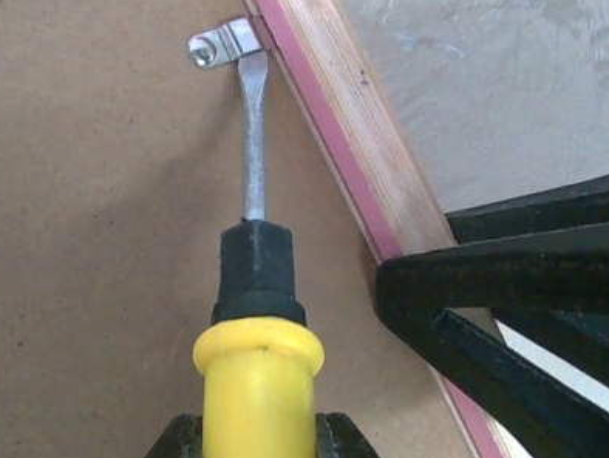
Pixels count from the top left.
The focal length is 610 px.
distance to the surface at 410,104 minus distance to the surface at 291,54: 3.4 cm
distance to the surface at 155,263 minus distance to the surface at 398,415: -2.2 cm
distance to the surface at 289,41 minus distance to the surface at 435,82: -4.0 cm
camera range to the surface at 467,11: 18.1 cm
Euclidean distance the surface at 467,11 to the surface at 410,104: 4.0 cm
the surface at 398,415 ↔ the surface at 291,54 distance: 8.3 cm
